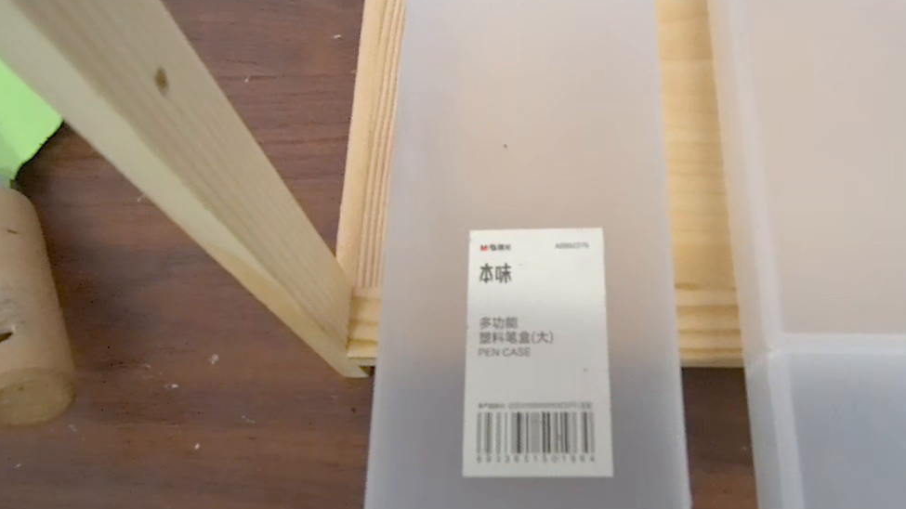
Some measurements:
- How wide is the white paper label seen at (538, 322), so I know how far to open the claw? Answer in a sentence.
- The span of the white paper label seen at (538, 322) from edge to edge is 3.2 centimeters.
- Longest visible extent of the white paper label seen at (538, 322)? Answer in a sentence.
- The object referred to as the white paper label seen at (538, 322) is roughly 5.4 centimeters long.
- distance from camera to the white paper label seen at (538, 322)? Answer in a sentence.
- The white paper label seen at (538, 322) is at a depth of 14.4 centimeters.
